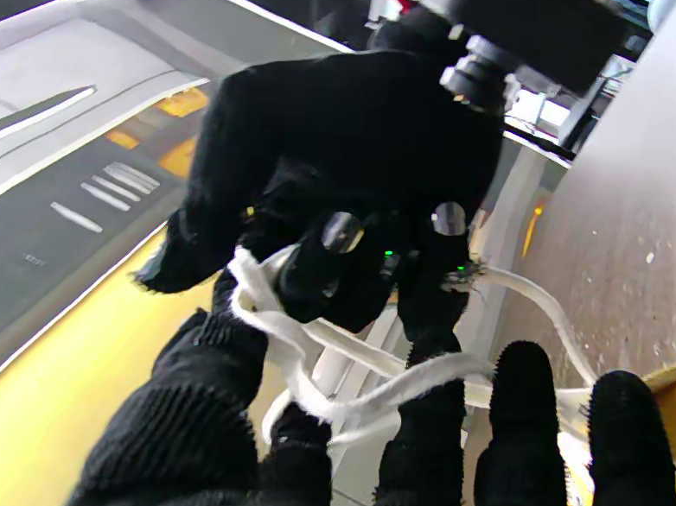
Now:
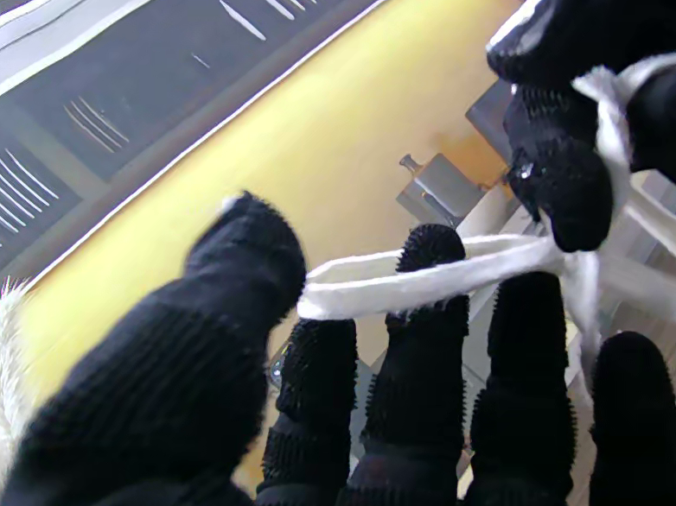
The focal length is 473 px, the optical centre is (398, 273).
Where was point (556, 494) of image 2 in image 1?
on the gripper
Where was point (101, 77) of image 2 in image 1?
out of view
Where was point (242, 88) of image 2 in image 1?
[82, 277]
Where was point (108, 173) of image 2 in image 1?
out of view
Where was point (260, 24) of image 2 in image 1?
[97, 217]
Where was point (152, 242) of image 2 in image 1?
out of view
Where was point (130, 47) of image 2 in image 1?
out of view
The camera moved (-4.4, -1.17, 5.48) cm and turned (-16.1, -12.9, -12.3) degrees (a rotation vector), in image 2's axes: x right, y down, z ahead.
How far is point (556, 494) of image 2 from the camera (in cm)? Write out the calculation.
Match in image 1: it moves with the camera, so can't triangulate
Estimated depth ~ 9.7 cm
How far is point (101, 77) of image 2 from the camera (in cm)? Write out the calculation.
Match in image 1: out of view, so can't triangulate
Estimated depth ~ 60.3 cm
